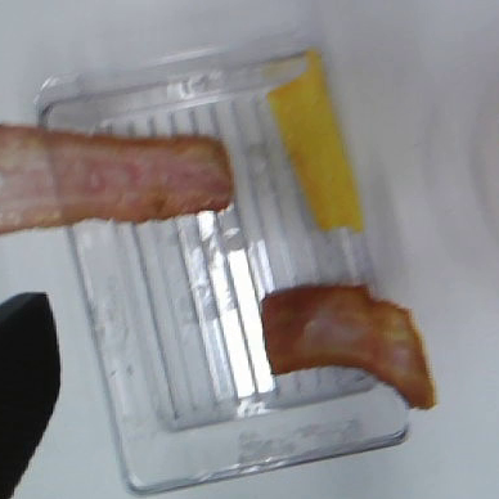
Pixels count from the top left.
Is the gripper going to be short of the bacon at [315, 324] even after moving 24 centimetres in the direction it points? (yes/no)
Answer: no
